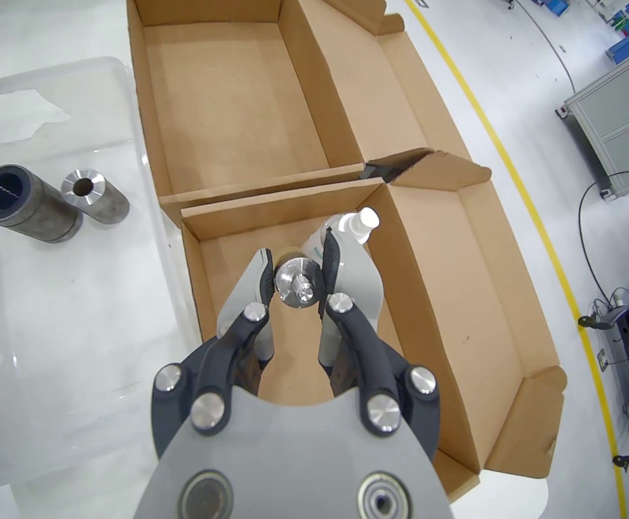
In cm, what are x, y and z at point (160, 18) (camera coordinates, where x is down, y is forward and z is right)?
(-33.0, 30.8, -21.0)

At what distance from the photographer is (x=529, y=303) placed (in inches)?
13.68

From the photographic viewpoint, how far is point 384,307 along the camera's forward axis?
0.982 feet

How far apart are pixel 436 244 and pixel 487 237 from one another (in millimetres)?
161

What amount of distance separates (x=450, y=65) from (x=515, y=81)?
2.674 ft

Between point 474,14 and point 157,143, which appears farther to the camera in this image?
point 474,14

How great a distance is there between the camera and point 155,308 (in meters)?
0.24

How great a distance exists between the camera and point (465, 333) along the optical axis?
0.858ft

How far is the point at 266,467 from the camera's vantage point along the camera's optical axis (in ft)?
0.16

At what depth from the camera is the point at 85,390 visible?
0.21 meters

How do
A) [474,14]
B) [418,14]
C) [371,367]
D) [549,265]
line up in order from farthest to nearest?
1. [474,14]
2. [418,14]
3. [549,265]
4. [371,367]

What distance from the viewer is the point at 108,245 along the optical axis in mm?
245

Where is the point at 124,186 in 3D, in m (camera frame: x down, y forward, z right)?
(-0.072, 0.261, -0.209)

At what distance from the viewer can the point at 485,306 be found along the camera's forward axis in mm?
316

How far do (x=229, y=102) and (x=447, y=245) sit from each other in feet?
1.14

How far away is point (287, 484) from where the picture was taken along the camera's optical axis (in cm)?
4.6

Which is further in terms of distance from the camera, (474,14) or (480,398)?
(474,14)

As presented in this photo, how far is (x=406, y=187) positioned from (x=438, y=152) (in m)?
0.05

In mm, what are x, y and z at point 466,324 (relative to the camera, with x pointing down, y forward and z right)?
(89, 269, 188)

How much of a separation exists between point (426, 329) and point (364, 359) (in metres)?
0.22

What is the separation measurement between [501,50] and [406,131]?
2.71 metres

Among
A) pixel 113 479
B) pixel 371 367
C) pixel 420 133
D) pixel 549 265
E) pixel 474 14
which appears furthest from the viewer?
pixel 474 14

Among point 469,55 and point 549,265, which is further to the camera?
point 469,55
